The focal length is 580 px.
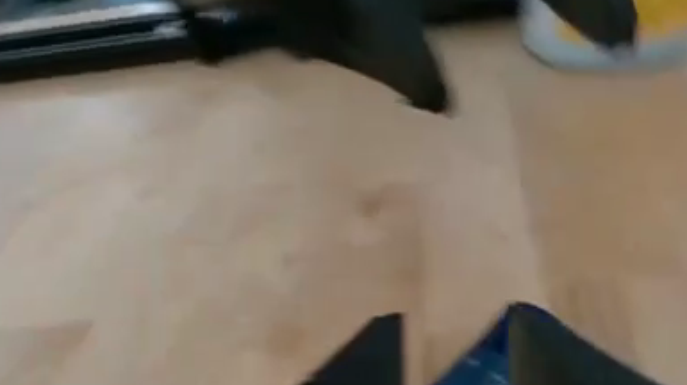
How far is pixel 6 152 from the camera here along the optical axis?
0.412 m

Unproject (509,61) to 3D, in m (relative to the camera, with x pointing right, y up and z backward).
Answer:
(0.112, 0.088, -0.386)

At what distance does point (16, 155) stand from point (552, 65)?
35.6 centimetres

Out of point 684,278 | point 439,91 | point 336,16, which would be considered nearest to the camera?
point 439,91

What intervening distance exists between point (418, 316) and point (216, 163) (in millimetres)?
176

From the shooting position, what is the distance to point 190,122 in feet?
1.308

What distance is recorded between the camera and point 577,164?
27.5cm

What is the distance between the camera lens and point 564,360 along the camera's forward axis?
0.077 meters

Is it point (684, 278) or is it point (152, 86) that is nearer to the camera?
point (684, 278)

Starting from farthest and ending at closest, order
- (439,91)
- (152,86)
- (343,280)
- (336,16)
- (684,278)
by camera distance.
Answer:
(152,86), (343,280), (684,278), (336,16), (439,91)

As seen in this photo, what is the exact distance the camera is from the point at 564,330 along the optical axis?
91 mm

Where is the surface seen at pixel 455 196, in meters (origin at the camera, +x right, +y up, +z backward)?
(0.054, -0.002, -0.273)

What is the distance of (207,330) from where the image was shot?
0.231 metres

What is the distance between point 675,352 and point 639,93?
0.624 ft

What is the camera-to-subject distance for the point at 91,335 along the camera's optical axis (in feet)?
0.795

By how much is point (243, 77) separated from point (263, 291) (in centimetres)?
24.2

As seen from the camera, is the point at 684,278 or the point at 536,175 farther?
the point at 536,175

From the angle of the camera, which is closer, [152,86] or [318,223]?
[318,223]

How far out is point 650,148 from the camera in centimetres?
27.4

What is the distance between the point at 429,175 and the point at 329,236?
0.063 m

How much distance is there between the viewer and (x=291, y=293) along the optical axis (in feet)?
0.785

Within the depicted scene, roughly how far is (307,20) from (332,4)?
24 millimetres

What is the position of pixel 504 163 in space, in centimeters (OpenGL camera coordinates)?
(8.2, 1.5, -28.8)
